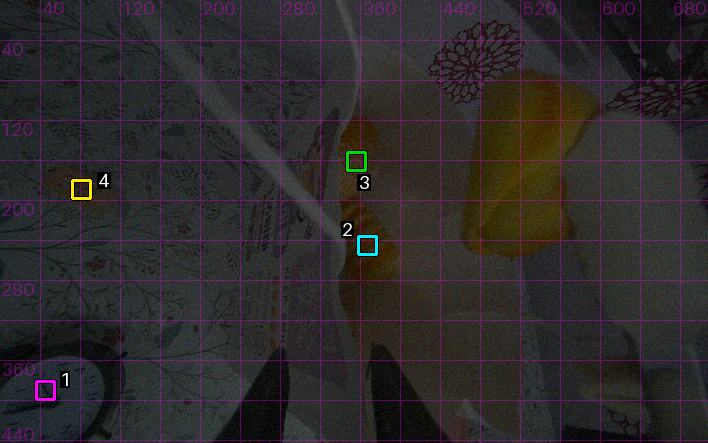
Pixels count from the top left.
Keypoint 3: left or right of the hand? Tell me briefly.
In this image, keypoint 3 sits on the gripper's right.
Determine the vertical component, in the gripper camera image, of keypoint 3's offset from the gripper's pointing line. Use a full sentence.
The tool-frame vertical offset from the gripper line to keypoint 3 comes out to 3.2 cm up.
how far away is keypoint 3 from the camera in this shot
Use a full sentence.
As far as I can tell, keypoint 3 is 21.8 cm from the camera.
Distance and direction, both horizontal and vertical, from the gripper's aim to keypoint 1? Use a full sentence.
Lining up the fingers on keypoint 1 means moving them 24.7 cm to the left and 13.3 cm down.
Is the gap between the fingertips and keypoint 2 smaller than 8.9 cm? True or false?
false
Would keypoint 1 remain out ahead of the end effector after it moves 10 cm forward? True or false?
false
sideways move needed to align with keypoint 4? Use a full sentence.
I need to move sideways to line up with keypoint 4, and the move is 27.5 cm to the left.
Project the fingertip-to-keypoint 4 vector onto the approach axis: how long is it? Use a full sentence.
The along-axis distance from the fingertips to keypoint 4 works out to 20.0 cm.
